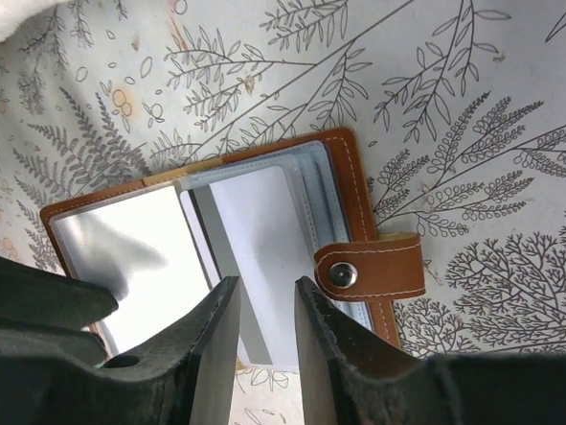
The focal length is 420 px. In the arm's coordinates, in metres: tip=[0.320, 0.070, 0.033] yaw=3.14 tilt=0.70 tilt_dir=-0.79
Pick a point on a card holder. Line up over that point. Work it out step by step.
Card holder: pixel (367, 264)
Going straight down, the gripper lands at: (291, 265)
Gap right in the image ≈ 0.034 m
Gap up in the image ≈ 0.013 m
Image right, in the arm's axes = (cos(yaw), sin(yaw)) = (cos(3.14), sin(3.14)) = (-1.000, 0.002)
Image up, in the arm's axes = (-sin(yaw), cos(yaw)) = (-0.002, -1.000)
Move = gap right × image right + gap up × image up = 0.034 × (-1.000, 0.002) + 0.013 × (-0.002, -1.000) = (-0.034, -0.013) m
New position = tip + move = (0.320, 0.070) + (-0.034, -0.013) = (0.286, 0.057) m
Length of the move = √((-0.034)² + (-0.013)²) = 0.036 m
Already lined up (within 0.02 m)? 0.036 ≥ 0.02, so no
